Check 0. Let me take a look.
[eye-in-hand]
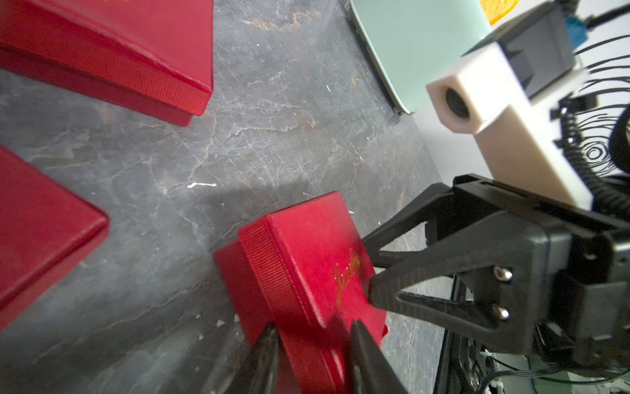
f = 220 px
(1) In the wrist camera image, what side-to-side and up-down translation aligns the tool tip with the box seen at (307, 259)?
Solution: Left by 0.1 inches / up by 1.0 inches.
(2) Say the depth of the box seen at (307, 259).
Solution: 3.7 inches.
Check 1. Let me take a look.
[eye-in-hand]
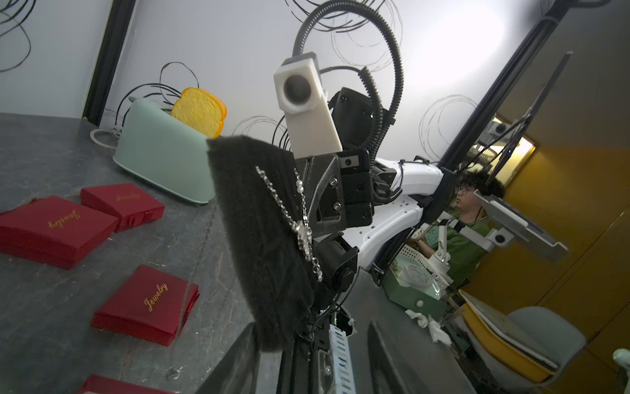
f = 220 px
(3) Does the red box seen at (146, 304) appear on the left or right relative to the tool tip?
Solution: Left.
